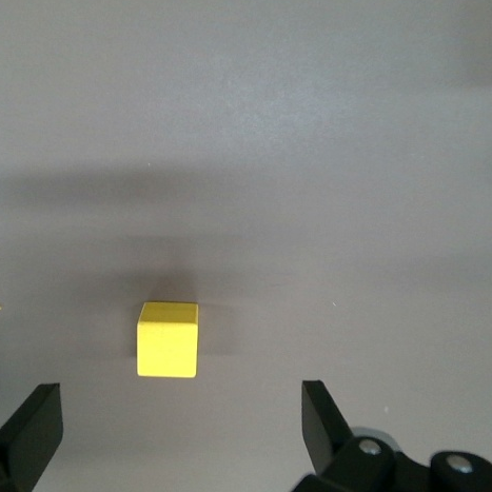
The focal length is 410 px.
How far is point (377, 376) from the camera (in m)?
0.392
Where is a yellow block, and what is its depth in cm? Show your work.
Location: (166, 341)
Endpoints: (167, 301), (167, 377)
Apparent span = 377 - 301 = 76 px
Actual span ~ 6.5 cm
Distance from the camera = focal length * actual span / apparent span = 410 * 6.5 / 76 = 35.1 cm
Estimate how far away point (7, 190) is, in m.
0.350
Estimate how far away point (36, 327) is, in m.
0.381
